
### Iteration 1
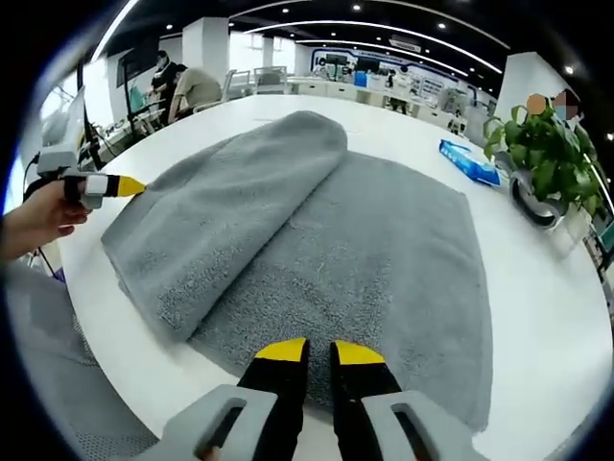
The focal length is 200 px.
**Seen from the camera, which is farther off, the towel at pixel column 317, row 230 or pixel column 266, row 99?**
Pixel column 266, row 99 is further.

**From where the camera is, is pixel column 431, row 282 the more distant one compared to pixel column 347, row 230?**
Nope.

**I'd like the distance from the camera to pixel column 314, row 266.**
15.3 centimetres, roughly.


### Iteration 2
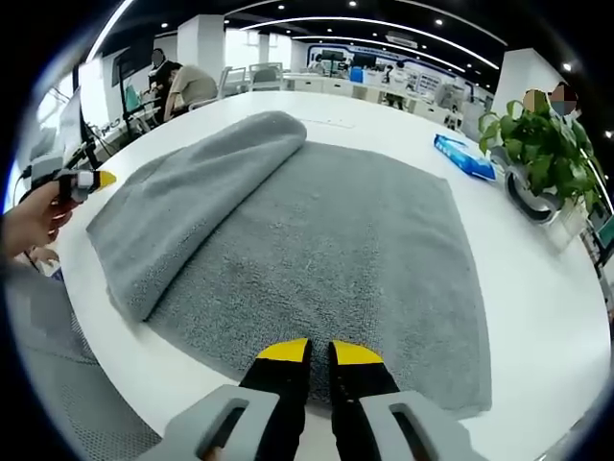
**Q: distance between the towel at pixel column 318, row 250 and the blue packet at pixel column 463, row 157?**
Straight line: 42.4 centimetres.


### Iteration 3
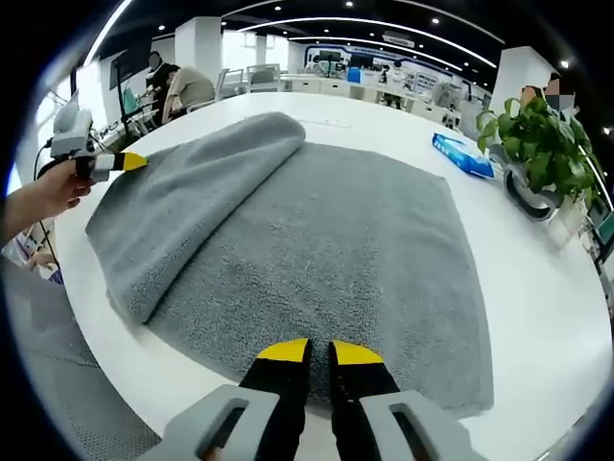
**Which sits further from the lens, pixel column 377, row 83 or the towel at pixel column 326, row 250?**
pixel column 377, row 83

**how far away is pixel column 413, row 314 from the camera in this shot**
Looks like 12.9 centimetres.

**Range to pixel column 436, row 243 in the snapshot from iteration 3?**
The camera is 18.1 centimetres from pixel column 436, row 243 in the snapshot from iteration 3.

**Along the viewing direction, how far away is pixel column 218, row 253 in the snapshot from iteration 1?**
Looks like 13.5 centimetres.

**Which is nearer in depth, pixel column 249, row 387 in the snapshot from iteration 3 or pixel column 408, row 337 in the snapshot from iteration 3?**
It's pixel column 249, row 387 in the snapshot from iteration 3.

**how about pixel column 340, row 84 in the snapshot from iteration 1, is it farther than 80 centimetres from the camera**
Yep.

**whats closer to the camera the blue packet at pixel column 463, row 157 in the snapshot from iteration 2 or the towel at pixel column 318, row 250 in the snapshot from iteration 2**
The towel.

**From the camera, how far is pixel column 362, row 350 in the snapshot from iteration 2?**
The depth is 9.0 centimetres.

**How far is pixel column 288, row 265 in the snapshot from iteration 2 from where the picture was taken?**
Its depth is about 15.2 centimetres.

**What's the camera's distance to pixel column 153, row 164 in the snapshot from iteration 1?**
It's 29.1 centimetres away.

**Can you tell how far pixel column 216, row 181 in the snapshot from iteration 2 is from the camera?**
It's roughly 19.5 centimetres from the lens.

